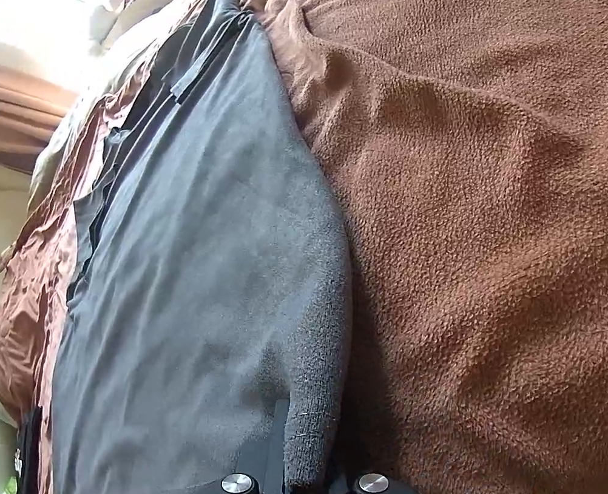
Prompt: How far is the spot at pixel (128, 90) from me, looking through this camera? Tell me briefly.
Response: Roughly 90.2 cm.

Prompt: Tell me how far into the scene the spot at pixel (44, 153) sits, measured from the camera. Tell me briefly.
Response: It's about 121.4 cm away.

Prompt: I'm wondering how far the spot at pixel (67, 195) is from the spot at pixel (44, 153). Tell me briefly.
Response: Approximately 40.5 cm.

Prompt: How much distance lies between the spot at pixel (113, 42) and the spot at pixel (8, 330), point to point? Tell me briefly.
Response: Straight line: 126.8 cm.

